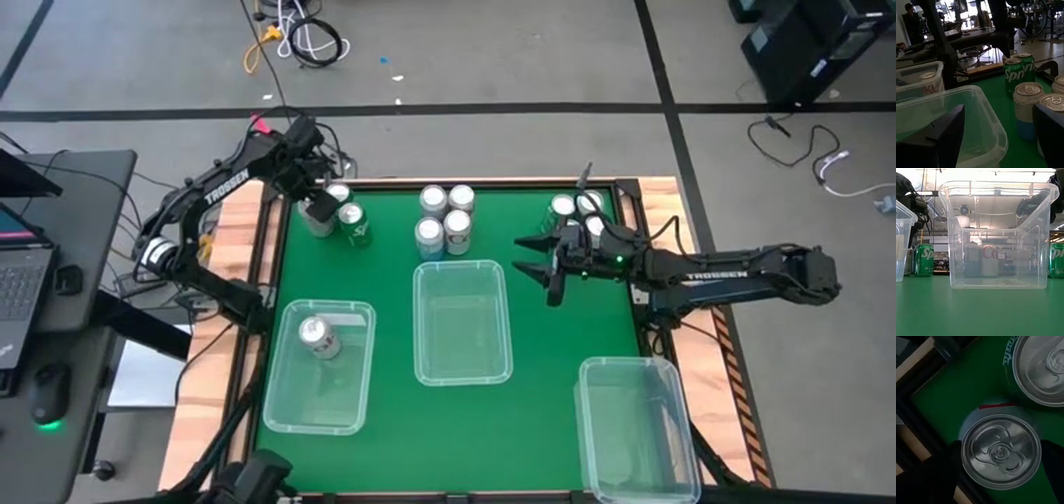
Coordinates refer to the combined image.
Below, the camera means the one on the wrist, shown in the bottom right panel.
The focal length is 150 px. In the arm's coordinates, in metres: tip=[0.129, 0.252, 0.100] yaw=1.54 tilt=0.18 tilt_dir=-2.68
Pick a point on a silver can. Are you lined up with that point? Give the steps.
Silver can: pixel (1001, 451)
Where the gripper would land: (999, 447)
Offset right in the picture ≈ 0.001 m
Offset up in the picture ≈ 0.000 m
Picture right, in the arm's axes = (cos(yaw), sin(yaw)) = (cos(1.54), sin(1.54)) = (0.031, 1.000)
Picture up, in the arm's axes = (-sin(yaw), cos(yaw)) = (-1.000, 0.031)
Move = offset right × picture right + offset up × picture up = 0.001 × (0.031, 1.000) + 0.000 × (-1.000, 0.031) = (0.000, 0.001) m
New position = tip + move = (0.129, 0.252) + (0.000, 0.001) = (0.129, 0.253) m
Length of the move = √(0.000² + 0.001²) = 0.001 m
Lined up (within 0.02 m)? 0.001 < 0.02, so yes
